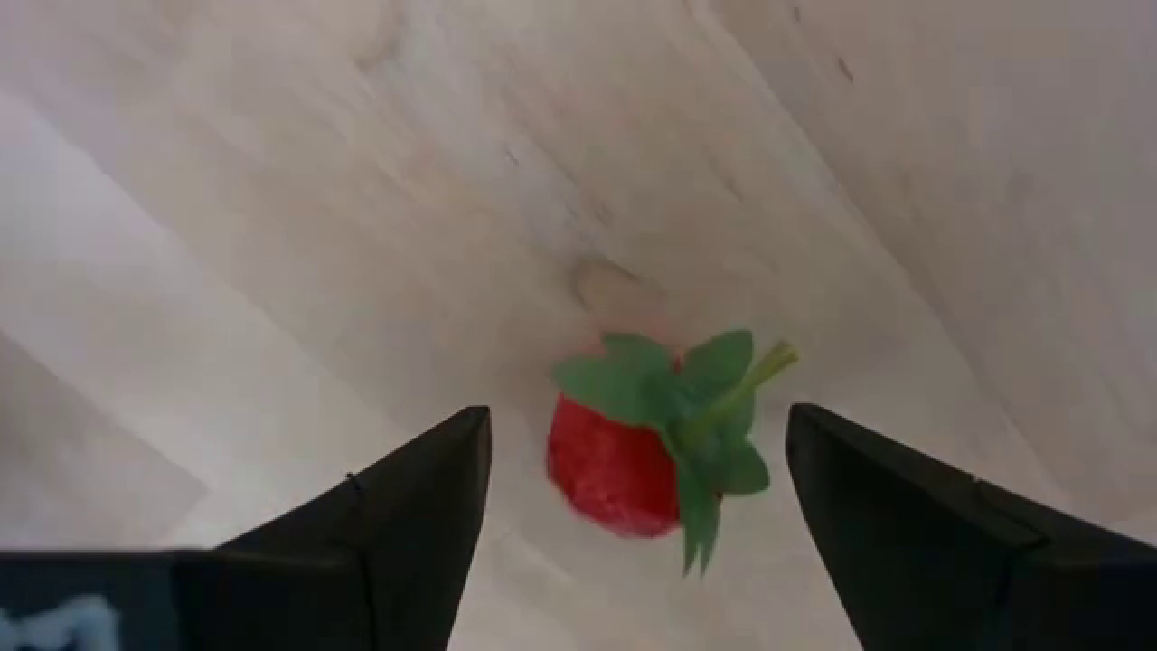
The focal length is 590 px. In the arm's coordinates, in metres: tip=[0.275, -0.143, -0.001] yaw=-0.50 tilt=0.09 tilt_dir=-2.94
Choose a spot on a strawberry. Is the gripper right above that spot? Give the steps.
Strawberry: pixel (637, 449)
Going straight down, the gripper lands at: (638, 427)
Gap right in the image: about -0.001 m
Gap up in the image: about 0.008 m (measured in the arm's xy plane; from this camera angle, the point appears below the landing spot)
Image right, in the arm's axes = (cos(yaw), sin(yaw)) = (cos(-0.50), sin(-0.50)) = (0.878, -0.479)
Image up, in the arm's axes = (-sin(yaw), cos(yaw)) = (0.479, 0.878)
Move = gap right * image right + gap up * image up = -0.001 * (0.878, -0.479) + 0.008 * (0.479, 0.878) = (0.003, 0.008) m
Goal = tip + move = (0.275, -0.143) + (0.003, 0.008) = (0.278, -0.135) m
Length of the move = sqrt(0.003^2 + 0.008^2) = 0.009 m
Lined up (within 0.02 m)? 0.009 < 0.02, so yes
